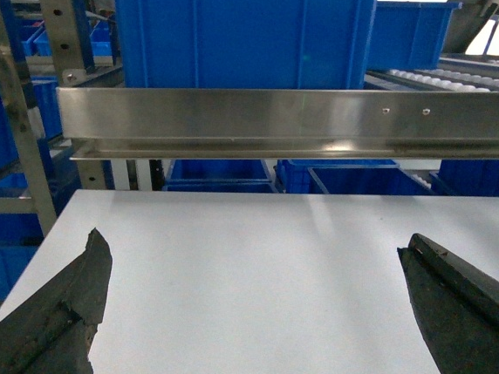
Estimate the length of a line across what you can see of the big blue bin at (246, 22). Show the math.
Actual size ≈ 33.0 cm
Edges: (117, 21), (372, 24)
Size in the image = √((372 - 117)² + (24 - 21)²) = 255 px
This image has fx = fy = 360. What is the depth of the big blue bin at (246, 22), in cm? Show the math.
Depth = focal length × actual size / size in the image = 360 × 33.0 / 255 = 46.6 cm
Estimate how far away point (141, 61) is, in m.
0.471
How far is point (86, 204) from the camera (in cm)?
56.3
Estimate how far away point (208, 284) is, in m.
0.421
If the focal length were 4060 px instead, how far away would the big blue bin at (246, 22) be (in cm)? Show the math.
Depth = focal length × actual size / size in the image = 4060 × 33.0 / 255 = 525.4 cm
